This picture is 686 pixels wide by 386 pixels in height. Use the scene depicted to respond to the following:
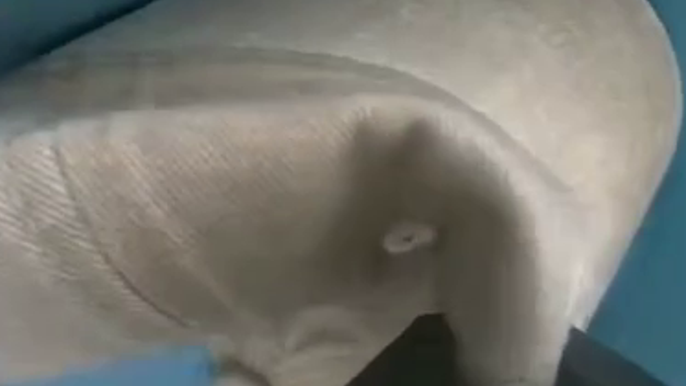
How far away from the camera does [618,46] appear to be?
0.12 meters

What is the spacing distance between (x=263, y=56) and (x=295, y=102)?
0.01m

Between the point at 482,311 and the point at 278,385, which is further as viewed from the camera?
the point at 278,385

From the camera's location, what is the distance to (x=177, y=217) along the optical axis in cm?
8.8

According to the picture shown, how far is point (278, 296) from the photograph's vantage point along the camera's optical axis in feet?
0.33

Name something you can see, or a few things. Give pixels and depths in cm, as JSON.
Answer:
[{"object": "beige hat", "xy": [313, 181], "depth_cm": 8.7}]

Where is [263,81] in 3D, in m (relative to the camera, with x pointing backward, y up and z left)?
(-0.089, 0.016, 0.011)

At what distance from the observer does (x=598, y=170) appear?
4.72 inches

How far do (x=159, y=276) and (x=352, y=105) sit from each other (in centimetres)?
3.8

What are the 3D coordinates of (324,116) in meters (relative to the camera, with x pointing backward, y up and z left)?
(-0.083, 0.010, 0.002)

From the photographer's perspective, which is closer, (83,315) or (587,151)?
(83,315)

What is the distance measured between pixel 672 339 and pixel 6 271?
18.1cm

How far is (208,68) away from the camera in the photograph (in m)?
0.09

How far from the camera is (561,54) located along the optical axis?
0.11 meters

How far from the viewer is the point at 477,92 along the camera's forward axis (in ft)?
0.33

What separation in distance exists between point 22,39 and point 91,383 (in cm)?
10.3

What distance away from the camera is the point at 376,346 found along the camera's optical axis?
0.11 m
